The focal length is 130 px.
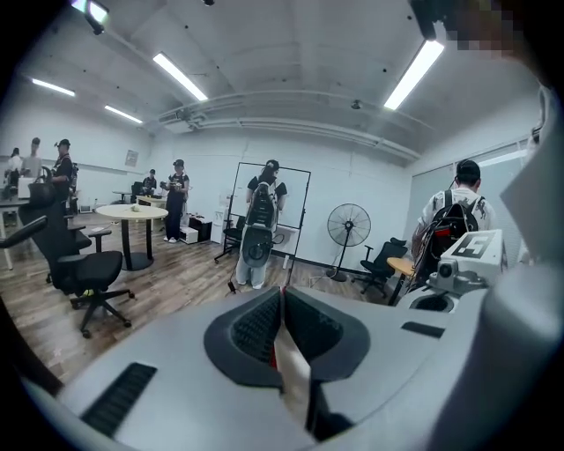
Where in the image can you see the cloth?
[290,366]

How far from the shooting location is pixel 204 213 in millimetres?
3104

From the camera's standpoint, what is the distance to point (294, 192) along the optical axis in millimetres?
1979

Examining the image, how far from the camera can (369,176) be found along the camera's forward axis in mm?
2488

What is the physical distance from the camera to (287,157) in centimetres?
277.7

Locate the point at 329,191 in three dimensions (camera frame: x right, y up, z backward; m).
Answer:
(1.030, 0.675, -2.660)

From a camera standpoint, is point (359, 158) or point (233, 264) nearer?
point (233, 264)

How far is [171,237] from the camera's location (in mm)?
2298

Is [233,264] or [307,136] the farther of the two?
[307,136]

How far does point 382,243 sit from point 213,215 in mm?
3846

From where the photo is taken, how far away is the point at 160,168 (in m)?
3.36

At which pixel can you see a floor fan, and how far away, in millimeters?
[347, 228], 2267 millimeters

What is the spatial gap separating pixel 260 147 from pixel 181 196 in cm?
204.4

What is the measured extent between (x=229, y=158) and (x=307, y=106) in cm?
219.5

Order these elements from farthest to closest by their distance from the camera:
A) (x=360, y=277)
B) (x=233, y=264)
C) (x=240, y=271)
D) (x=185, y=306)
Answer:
(x=360, y=277)
(x=233, y=264)
(x=240, y=271)
(x=185, y=306)

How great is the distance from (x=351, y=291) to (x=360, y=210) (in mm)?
1402

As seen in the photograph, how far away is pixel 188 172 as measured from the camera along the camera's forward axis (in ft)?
10.39

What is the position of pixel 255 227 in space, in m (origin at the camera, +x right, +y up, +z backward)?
(-0.265, -0.043, -1.404)

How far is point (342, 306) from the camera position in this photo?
0.07m
